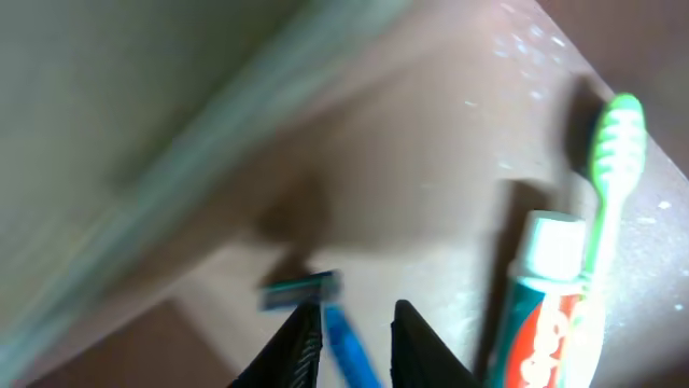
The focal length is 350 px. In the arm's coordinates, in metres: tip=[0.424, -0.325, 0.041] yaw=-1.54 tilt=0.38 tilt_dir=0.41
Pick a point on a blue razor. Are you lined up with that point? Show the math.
Blue razor: at (312, 291)
Spot straight below the gripper: (360, 268)
Error right in the picture ≈ -0.019 m
Error up in the picture ≈ -0.009 m
Picture right, in the arm's axes = (cos(yaw), sin(yaw)) = (cos(-1.54), sin(-1.54)) = (0.031, -1.000)
Picture up, in the arm's axes = (-sin(yaw), cos(yaw)) = (1.000, 0.031)
Move = error right · picture right + error up · picture up = -0.019 · (0.031, -1.000) + (-0.009) · (1.000, 0.031) = (-0.010, 0.019) m
Target = tip + move = (0.424, -0.325) + (-0.010, 0.019) = (0.414, -0.306) m
Distance to move = √((-0.010)² + 0.019²) = 0.021 m
Lined up (within 0.02 m)? 0.021 ≥ 0.02, so no
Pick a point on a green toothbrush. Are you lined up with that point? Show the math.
Green toothbrush: at (608, 161)
Spot straight below the gripper: (360, 268)
Error right in the picture ≈ 0.082 m
Error up in the picture ≈ 0.043 m
Picture right, in the arm's axes = (cos(yaw), sin(yaw)) = (cos(-1.54), sin(-1.54)) = (0.031, -1.000)
Picture up, in the arm's axes = (-sin(yaw), cos(yaw)) = (1.000, 0.031)
Move = error right · picture right + error up · picture up = 0.082 · (0.031, -1.000) + 0.043 · (1.000, 0.031) = (0.046, -0.081) m
Target = tip + move = (0.424, -0.325) + (0.046, -0.081) = (0.470, -0.406) m
Distance to move = √(0.046² + (-0.081)²) = 0.093 m
Lined up (within 0.02 m)? 0.093 ≥ 0.02, so no
